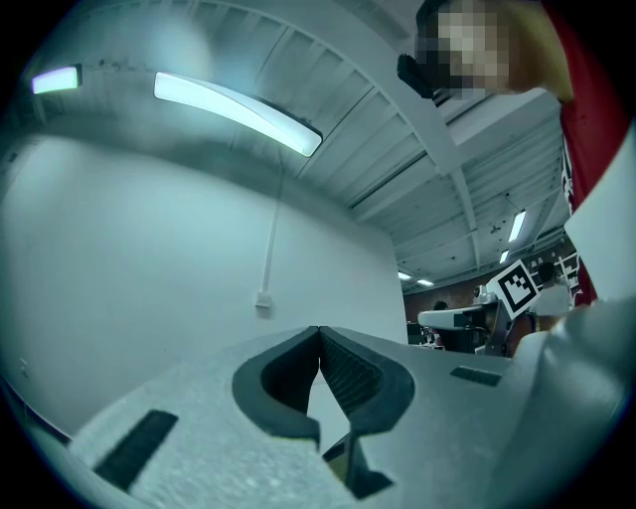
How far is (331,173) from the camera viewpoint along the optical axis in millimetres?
1527

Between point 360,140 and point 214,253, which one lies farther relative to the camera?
point 360,140

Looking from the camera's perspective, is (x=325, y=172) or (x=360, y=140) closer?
(x=360, y=140)

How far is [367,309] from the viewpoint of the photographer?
1492 millimetres

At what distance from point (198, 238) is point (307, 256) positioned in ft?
2.748

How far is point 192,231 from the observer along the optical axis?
0.801m

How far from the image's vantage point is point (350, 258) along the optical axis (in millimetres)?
1622

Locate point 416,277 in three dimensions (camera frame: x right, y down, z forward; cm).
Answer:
(333.1, 85.5, 444.7)

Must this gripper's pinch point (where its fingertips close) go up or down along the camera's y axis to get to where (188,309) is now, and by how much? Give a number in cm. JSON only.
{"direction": "down", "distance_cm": 26.6}

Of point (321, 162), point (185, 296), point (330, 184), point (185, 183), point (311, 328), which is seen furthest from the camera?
point (330, 184)

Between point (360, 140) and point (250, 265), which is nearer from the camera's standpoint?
point (250, 265)

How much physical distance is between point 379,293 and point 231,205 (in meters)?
1.803

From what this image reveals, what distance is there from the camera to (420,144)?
3.622 feet

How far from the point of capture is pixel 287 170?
58.70 inches

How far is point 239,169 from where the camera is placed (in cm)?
117.9

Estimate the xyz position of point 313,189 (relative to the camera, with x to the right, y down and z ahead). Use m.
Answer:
(-0.046, -0.748, 1.694)

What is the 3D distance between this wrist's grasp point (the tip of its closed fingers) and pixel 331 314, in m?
1.198

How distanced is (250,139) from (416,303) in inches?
260.82

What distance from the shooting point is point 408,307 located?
5.099m

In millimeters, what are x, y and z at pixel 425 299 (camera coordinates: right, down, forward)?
(4146, 1816, 4862)

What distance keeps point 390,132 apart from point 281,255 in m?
1.450

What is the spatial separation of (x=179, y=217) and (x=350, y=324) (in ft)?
5.246

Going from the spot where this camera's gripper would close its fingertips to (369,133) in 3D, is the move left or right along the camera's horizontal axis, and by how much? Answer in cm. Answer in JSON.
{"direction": "right", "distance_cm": 45.4}

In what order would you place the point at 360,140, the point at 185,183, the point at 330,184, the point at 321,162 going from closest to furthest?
the point at 185,183, the point at 360,140, the point at 321,162, the point at 330,184

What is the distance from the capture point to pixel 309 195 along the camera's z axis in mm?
1613

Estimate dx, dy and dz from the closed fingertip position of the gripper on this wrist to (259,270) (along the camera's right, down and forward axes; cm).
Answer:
(-40.6, 7.5, 88.3)

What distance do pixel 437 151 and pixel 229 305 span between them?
1978mm
